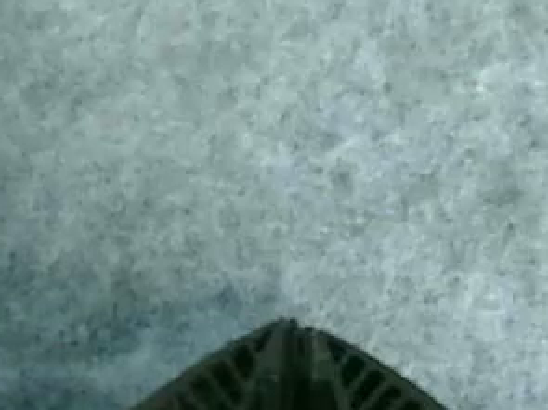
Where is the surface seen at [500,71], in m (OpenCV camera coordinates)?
(0.038, -0.022, 0.137)

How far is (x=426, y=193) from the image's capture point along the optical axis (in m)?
0.137

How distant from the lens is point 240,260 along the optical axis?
140 millimetres

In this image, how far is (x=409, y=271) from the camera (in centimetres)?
13.6

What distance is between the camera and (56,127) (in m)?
0.146

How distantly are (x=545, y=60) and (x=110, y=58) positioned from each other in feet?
0.242

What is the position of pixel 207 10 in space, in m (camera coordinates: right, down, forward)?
(-0.011, -0.034, 0.145)

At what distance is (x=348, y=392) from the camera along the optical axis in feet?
0.353

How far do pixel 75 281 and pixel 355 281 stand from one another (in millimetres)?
46

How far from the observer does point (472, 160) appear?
13.7 centimetres

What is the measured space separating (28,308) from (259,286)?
38 mm

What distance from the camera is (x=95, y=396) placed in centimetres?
14.0

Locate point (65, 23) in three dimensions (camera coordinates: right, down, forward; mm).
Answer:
(-36, -31, 148)

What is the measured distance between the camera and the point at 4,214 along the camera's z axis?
0.478 ft

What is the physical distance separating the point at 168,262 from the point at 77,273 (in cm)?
1.5

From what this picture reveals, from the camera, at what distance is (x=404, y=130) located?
139 millimetres
